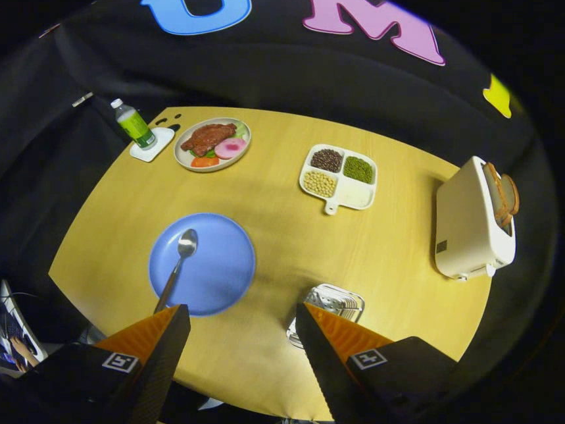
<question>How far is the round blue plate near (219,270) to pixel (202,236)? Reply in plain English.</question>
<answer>3 in or so.</answer>
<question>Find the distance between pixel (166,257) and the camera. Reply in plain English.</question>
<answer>14 in, roughly.</answer>
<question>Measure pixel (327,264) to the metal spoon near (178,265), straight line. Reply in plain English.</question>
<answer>Somewhere around 10 in.</answer>
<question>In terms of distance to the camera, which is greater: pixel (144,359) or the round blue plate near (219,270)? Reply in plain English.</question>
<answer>I think the round blue plate near (219,270).</answer>
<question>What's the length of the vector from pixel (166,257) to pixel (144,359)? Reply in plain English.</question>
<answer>Roughly 13 in.</answer>
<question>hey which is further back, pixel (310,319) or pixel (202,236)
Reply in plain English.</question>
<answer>It's pixel (202,236).</answer>
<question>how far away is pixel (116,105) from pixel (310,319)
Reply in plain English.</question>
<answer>It's about 25 in.</answer>
